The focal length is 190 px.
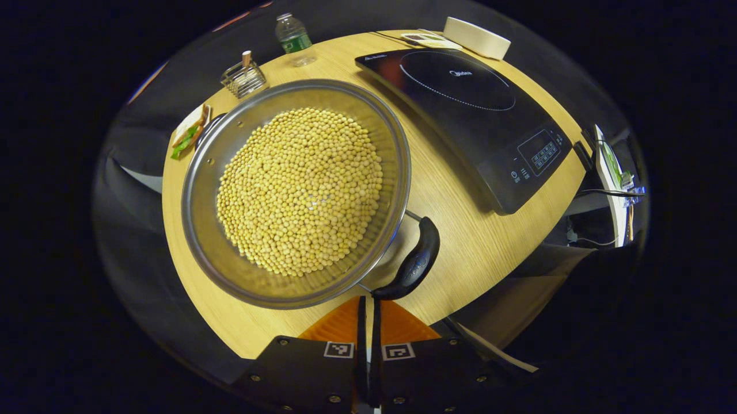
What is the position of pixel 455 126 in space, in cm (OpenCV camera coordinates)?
(8.8, -9.6, 15.3)

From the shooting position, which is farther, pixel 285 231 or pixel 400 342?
pixel 285 231

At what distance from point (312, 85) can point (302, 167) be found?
0.366 feet

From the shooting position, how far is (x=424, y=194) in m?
0.184

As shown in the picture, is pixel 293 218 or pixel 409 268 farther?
pixel 293 218

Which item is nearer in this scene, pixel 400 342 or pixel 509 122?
pixel 400 342

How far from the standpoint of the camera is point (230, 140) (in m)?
0.176

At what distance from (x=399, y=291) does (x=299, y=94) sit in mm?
255

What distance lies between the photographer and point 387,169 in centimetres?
17.4

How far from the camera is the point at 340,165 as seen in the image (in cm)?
18.7

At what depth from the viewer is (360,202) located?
180mm

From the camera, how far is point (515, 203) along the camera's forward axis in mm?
137

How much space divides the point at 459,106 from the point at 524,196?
0.131 m

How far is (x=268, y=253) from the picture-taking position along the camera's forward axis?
0.171 m

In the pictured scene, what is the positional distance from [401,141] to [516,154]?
0.441 ft

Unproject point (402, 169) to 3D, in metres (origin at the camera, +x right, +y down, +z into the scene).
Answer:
(0.027, -0.036, 0.138)

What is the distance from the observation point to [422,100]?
161mm
